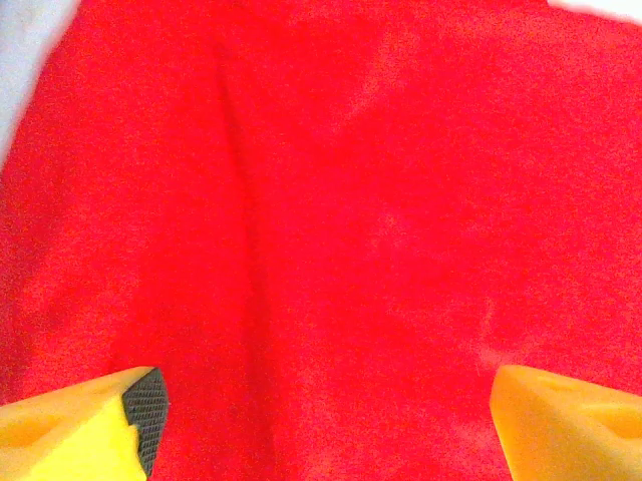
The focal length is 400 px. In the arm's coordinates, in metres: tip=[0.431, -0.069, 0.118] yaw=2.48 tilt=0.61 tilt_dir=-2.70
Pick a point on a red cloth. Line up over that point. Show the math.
Red cloth: pixel (333, 209)
Spot straight below the gripper: (267, 332)
Offset right in the picture ≈ 0.033 m
Offset up in the picture ≈ 0.059 m
Picture right, in the arm's axes = (cos(yaw), sin(yaw)) = (cos(2.48), sin(2.48)) = (-0.789, 0.614)
Picture up, in the arm's axes = (-sin(yaw), cos(yaw)) = (-0.614, -0.789)
Move = offset right × picture right + offset up × picture up = 0.033 × (-0.789, 0.614) + 0.059 × (-0.614, -0.789) = (-0.062, -0.026) m
Target = tip + move = (0.431, -0.069) + (-0.062, -0.026) = (0.369, -0.095) m
Length of the move = √((-0.062)² + (-0.026)²) = 0.067 m
Already lined up (within 0.02 m)? 0.067 ≥ 0.02, so no
